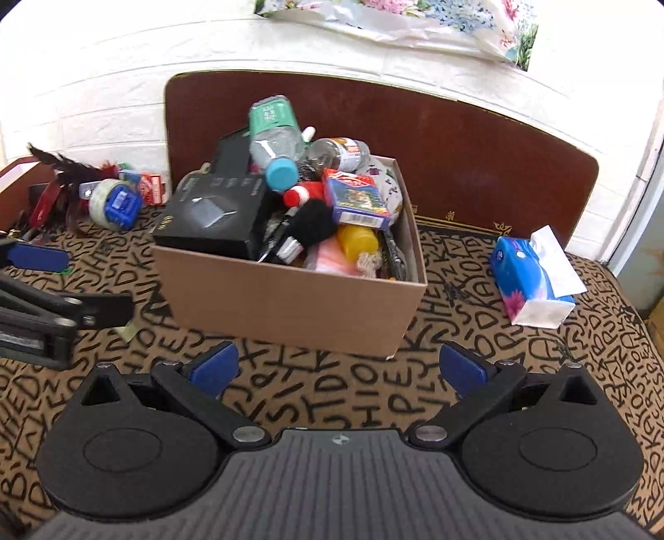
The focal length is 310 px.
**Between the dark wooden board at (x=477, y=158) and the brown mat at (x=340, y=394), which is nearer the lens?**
the brown mat

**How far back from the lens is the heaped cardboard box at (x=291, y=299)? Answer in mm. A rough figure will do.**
about 273 mm

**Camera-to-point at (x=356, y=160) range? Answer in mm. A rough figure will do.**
about 359 mm

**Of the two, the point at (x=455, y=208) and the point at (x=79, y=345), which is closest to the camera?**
the point at (x=79, y=345)

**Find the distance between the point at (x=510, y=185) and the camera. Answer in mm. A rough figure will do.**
about 487 mm

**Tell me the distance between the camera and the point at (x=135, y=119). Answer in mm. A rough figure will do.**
about 437 mm

